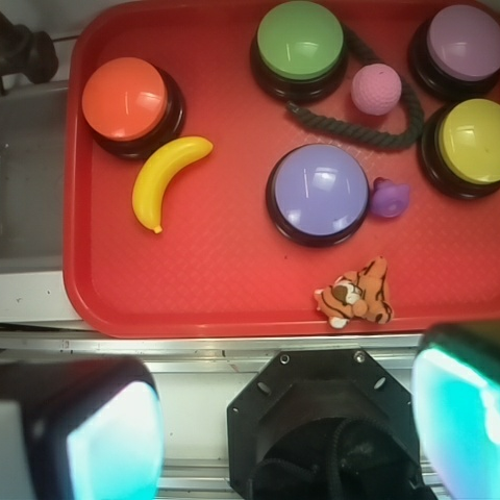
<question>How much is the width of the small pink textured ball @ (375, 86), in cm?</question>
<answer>4.0 centimetres</answer>
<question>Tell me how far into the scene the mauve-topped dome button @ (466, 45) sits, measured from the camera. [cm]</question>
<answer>It's about 27.2 centimetres away.</answer>
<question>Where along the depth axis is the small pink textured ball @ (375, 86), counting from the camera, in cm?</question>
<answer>It's about 26.5 centimetres away.</answer>
